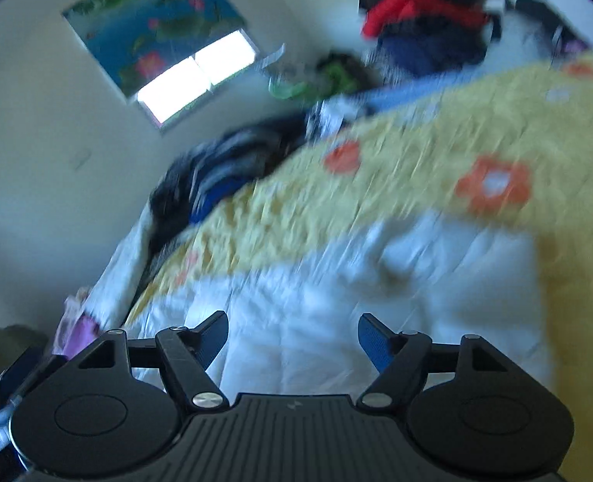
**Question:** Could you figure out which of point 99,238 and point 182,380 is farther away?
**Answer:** Point 99,238

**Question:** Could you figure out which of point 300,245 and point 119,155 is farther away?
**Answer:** Point 119,155

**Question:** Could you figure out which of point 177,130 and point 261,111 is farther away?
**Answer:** Point 261,111

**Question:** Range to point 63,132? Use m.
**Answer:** 1.44 m

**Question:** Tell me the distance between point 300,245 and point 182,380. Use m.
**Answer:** 0.34 m

